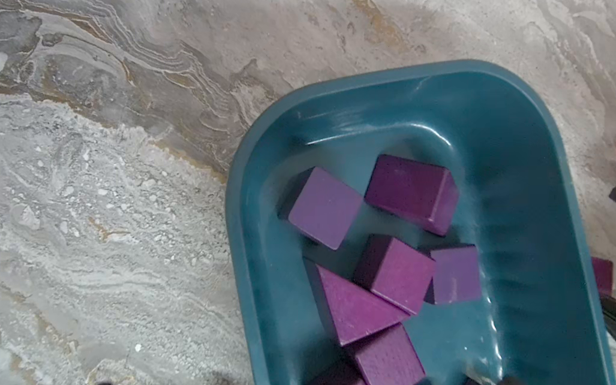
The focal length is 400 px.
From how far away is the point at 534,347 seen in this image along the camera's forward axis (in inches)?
9.31

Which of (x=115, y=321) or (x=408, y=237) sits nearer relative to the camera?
(x=115, y=321)

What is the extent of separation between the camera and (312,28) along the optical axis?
0.234 meters

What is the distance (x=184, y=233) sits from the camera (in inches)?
8.46

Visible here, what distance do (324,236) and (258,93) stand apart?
3.35 inches

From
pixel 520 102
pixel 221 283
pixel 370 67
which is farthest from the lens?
pixel 370 67

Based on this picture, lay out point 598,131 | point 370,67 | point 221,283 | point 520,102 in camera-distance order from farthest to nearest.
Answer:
point 598,131 → point 370,67 → point 221,283 → point 520,102

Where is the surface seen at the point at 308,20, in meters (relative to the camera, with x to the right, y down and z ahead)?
(0.000, -0.095, 0.233)

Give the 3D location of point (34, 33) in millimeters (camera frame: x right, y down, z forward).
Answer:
(-138, -75, 200)

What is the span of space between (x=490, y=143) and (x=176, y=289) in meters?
0.188

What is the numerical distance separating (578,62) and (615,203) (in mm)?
95

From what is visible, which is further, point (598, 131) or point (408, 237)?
point (598, 131)

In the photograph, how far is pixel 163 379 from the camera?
8.31 inches

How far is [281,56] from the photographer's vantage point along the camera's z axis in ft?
0.751

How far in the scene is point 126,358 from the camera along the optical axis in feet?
0.679

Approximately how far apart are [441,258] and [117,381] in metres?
0.182

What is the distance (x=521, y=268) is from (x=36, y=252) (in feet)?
0.845

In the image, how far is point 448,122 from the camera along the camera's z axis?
0.239m

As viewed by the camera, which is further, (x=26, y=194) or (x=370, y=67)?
(x=370, y=67)

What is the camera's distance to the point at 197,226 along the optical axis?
21.6 centimetres

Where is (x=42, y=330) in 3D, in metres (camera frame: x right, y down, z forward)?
(-0.128, 0.062, 0.199)

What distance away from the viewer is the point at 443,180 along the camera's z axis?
22.1 cm

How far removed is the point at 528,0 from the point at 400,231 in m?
0.175
